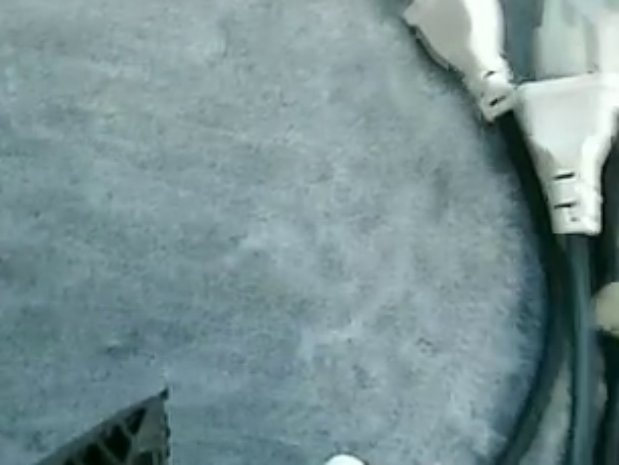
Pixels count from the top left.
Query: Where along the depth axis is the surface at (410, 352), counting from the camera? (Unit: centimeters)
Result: 21.4 cm
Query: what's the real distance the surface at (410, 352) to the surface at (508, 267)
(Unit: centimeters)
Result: 3.3 cm
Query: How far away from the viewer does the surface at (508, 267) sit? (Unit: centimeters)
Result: 22.6 cm
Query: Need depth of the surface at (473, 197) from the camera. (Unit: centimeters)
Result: 23.3 cm
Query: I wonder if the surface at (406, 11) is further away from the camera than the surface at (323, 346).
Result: Yep
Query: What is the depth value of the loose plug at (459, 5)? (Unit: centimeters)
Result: 24.0 cm
